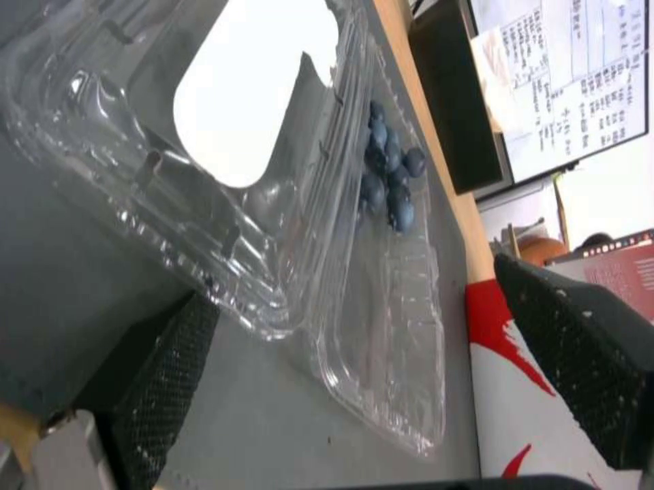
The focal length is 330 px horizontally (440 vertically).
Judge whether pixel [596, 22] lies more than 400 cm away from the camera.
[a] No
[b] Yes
[a]
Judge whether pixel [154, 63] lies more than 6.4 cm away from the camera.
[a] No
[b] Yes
[b]
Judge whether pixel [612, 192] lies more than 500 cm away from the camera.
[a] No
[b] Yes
[a]
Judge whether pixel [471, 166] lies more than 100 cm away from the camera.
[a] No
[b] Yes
[a]
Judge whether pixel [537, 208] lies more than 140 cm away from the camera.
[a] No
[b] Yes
[b]
